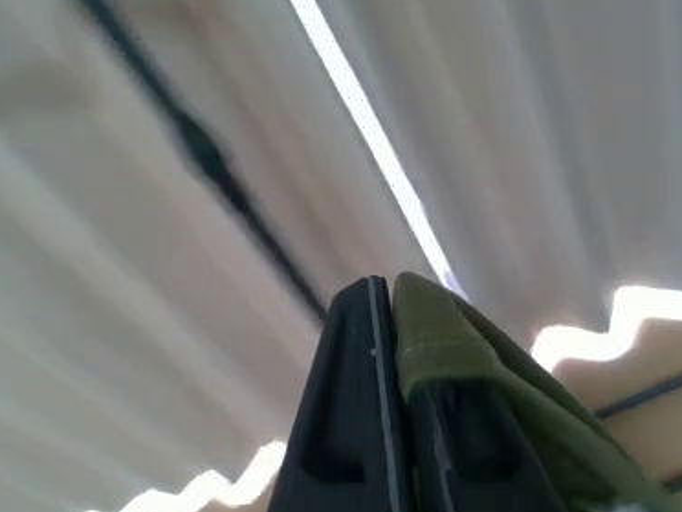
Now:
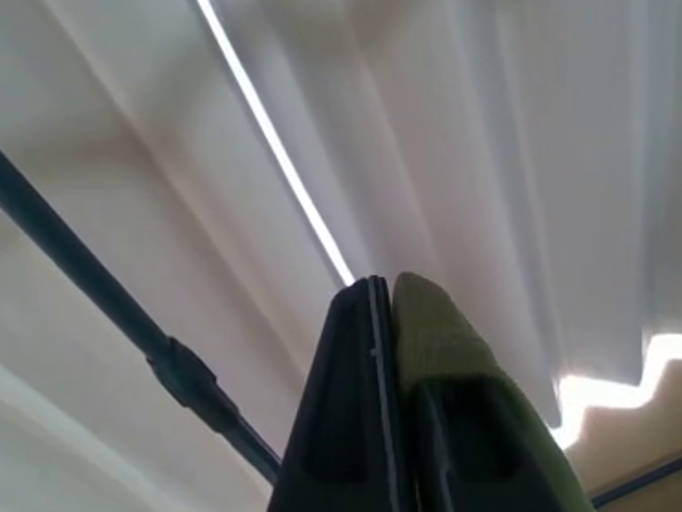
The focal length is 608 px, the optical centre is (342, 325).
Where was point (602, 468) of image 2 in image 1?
[655, 367]
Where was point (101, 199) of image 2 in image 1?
[154, 54]
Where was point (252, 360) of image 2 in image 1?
[296, 234]
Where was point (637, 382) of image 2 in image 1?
out of view
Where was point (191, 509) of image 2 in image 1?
[250, 395]
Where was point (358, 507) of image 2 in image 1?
on the gripper
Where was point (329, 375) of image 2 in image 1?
on the gripper
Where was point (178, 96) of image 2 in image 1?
out of view
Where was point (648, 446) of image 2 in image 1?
out of view
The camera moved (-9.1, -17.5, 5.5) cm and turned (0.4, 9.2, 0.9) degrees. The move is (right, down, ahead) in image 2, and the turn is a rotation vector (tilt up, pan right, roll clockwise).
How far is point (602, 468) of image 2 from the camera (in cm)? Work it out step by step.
In image 1: (655, 367)
Lens distortion: small
With the camera's turn undone = (655, 367) rotated by (-0.4, -9.2, -0.9) degrees = (541, 365)
Disparity in y = 365 - 468 = -103 px
Pixels from centre = 365 - 325 = 40 px
Depth = (focal length × move down - pixels from centre × move ahead) / disparity = (608 × (-17.5) - 40 × 5.5) / (-103) = (-10640 - 220) / (-103) = -10860 / (-103) = 105.4 cm
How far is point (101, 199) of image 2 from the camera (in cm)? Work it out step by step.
In image 1: (154, 54)
Lens distortion: small
With the camera's turn undone = (154, 54) rotated by (-0.4, -9.2, -0.9) degrees = (37, 45)
Disparity in y = 45 - 199 = -154 px
Pixels from centre = 45 - 325 = -280 px
Depth = (focal length × move down - pixels from centre × move ahead) / disparity = (608 × (-17.5) - (-280) × 5.5) / (-154) = (-10640 - (-1540)) / (-154) = -9100 / (-154) = 59.1 cm
